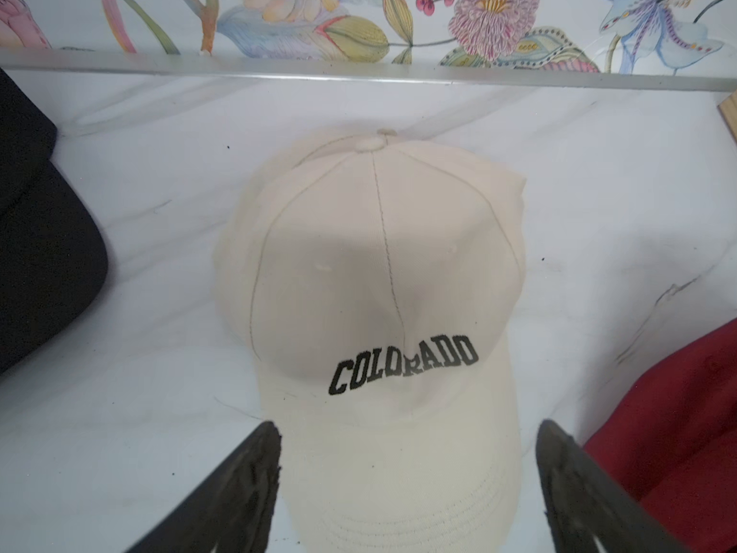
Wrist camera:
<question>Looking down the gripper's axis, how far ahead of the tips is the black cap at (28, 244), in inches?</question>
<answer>5.2 in</answer>
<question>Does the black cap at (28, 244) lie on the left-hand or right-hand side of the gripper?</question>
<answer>left</answer>
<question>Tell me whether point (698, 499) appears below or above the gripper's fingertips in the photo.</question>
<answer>below</answer>
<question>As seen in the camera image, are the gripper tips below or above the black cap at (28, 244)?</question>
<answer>below</answer>
